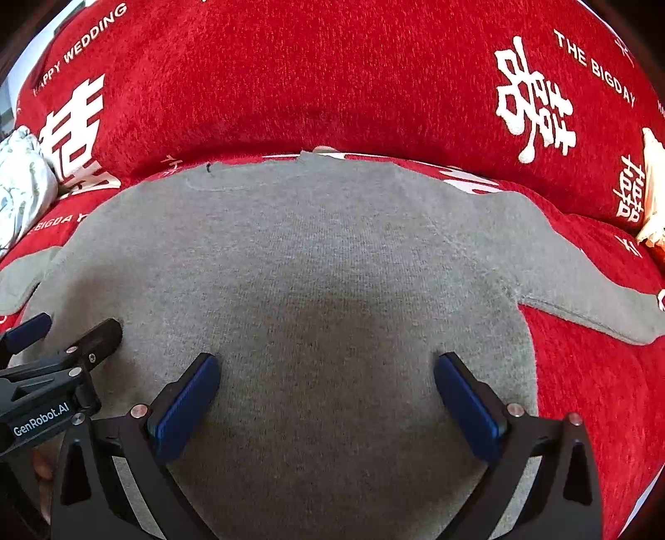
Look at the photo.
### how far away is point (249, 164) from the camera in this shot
~27.9cm

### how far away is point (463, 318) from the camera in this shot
~11.8cm

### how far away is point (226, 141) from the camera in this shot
~29.7cm

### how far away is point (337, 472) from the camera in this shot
~7.7cm

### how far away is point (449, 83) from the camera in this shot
~20.6cm

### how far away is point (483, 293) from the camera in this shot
~12.6cm

